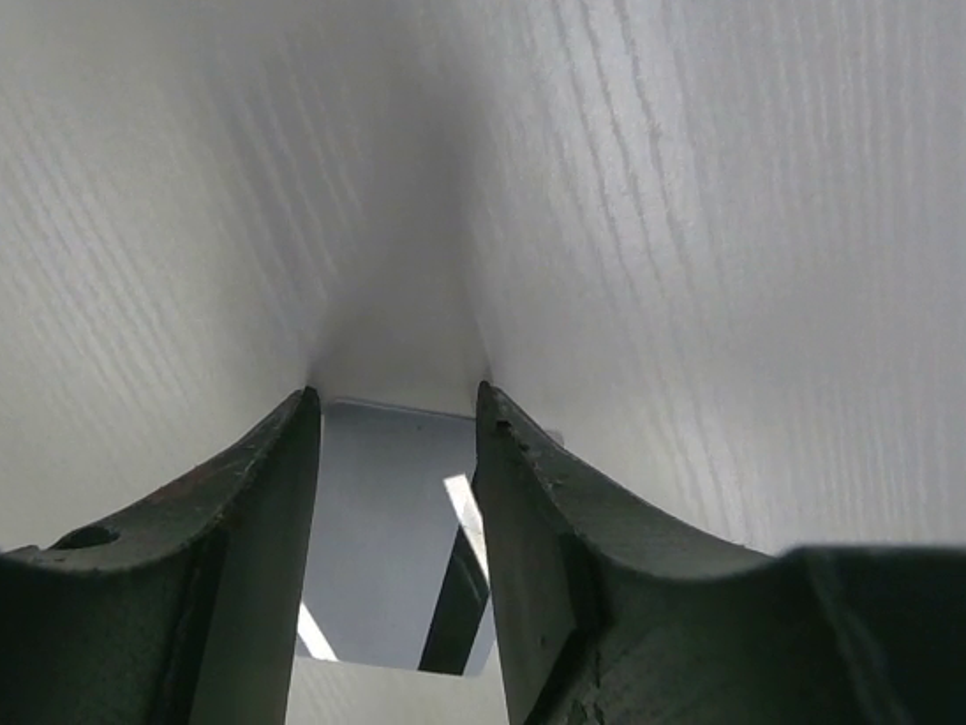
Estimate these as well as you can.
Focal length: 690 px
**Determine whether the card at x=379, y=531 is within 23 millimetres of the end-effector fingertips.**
no

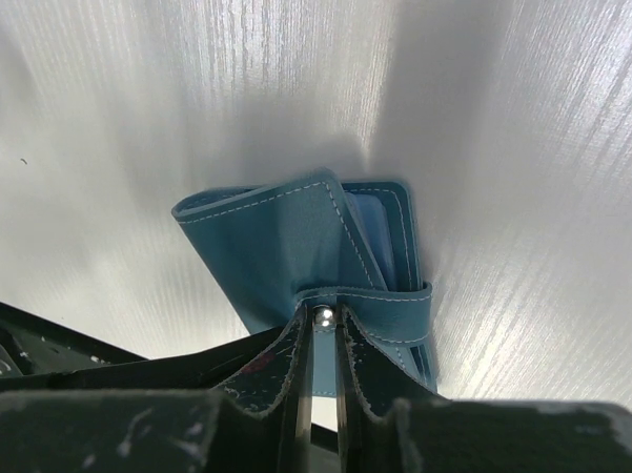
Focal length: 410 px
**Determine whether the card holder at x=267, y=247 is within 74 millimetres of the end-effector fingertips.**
yes

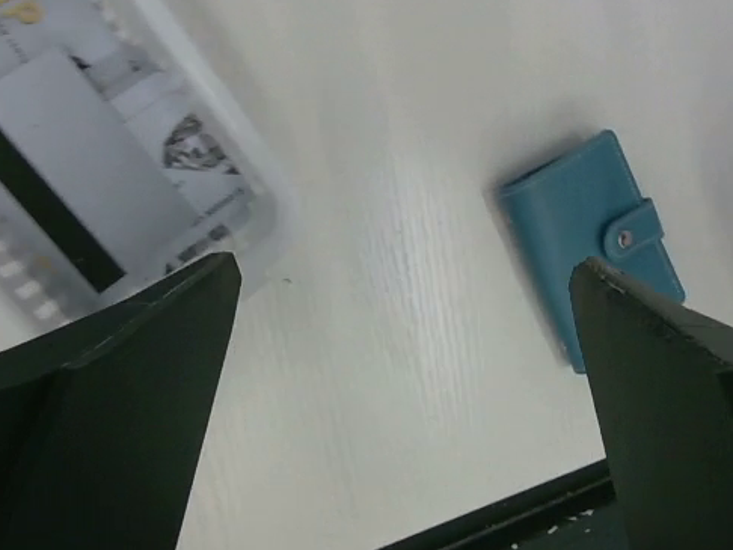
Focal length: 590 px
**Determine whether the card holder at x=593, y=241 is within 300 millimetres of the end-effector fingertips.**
yes

